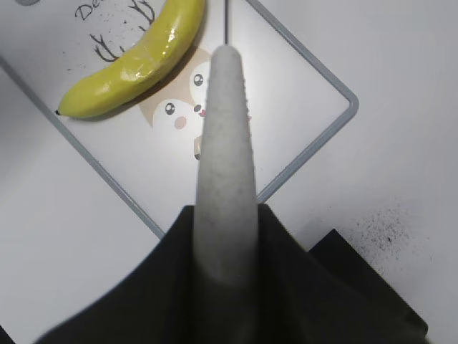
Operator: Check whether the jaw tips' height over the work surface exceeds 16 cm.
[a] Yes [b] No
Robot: [a]
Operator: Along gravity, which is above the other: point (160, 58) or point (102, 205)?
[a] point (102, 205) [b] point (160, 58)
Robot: [b]
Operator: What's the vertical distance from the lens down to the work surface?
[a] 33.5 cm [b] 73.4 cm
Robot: [a]
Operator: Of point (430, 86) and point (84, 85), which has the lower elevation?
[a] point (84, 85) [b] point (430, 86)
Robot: [b]
